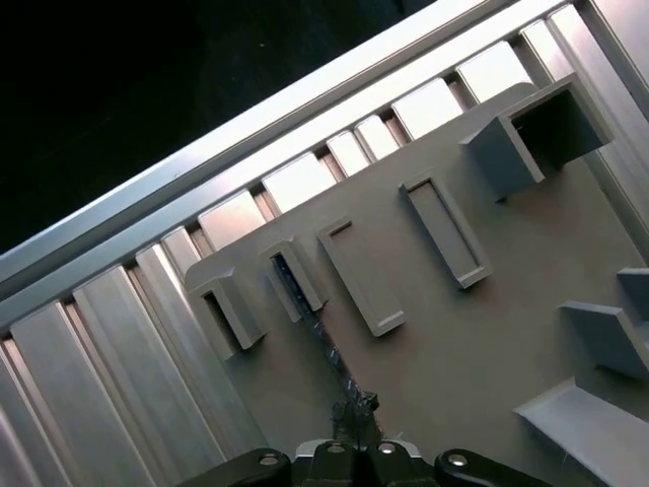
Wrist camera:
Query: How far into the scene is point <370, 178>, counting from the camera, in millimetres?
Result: 204 mm
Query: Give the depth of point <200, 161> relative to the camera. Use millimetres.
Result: 212 mm
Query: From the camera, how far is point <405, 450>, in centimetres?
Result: 12.0 cm
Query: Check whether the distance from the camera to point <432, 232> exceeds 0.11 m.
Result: yes
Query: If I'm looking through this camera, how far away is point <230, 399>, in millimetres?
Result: 207 mm
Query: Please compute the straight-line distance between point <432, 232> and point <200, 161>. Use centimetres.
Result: 12.5 cm
